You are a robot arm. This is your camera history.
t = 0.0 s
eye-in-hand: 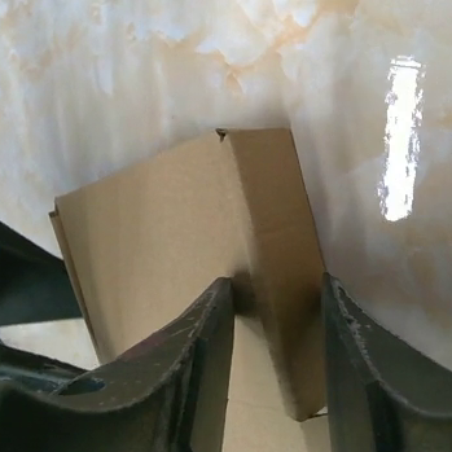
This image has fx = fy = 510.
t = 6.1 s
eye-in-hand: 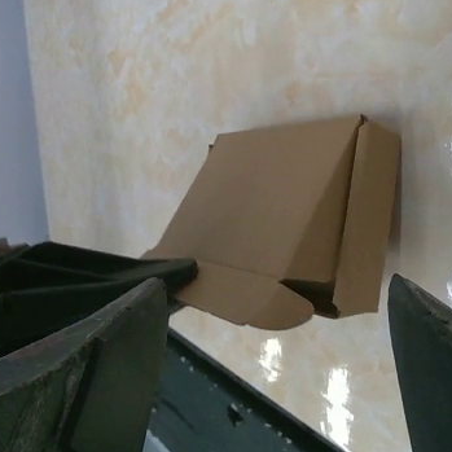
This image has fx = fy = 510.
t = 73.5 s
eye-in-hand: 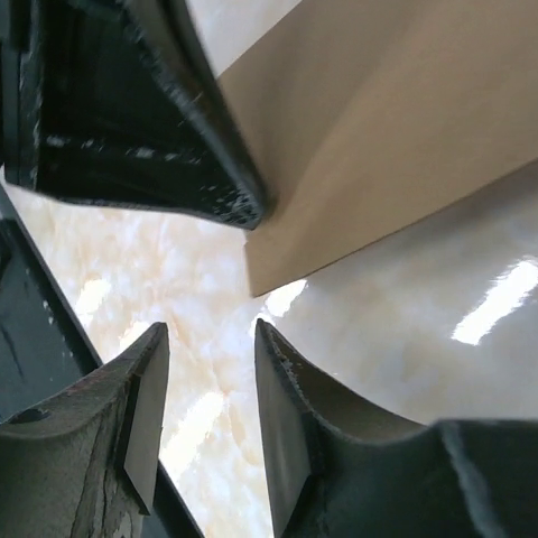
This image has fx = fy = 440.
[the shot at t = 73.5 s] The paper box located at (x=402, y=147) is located 8.6 cm from the end effector's fingertips.
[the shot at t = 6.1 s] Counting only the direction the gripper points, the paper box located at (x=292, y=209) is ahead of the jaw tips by 6.7 cm.
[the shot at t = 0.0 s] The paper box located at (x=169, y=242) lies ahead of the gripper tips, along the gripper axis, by 2.3 cm.
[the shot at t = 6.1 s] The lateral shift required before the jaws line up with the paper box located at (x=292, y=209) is 0.4 cm to the right.
